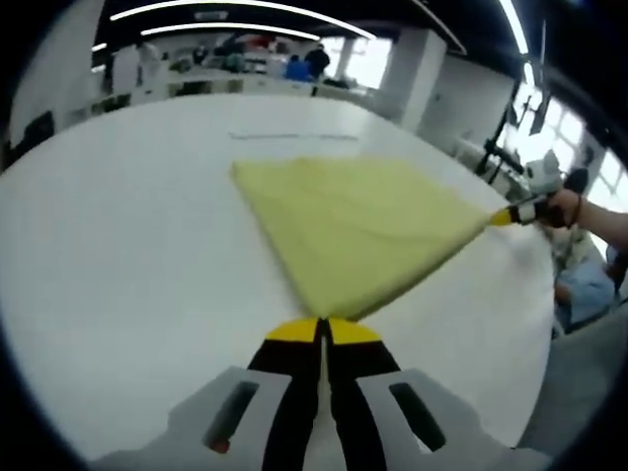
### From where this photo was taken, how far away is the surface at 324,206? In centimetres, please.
Around 22.6 cm

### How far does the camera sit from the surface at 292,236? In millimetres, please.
Around 186 mm

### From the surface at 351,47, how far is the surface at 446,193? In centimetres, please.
Around 613.8 cm

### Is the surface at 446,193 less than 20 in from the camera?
Yes

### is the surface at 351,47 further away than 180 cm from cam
Yes

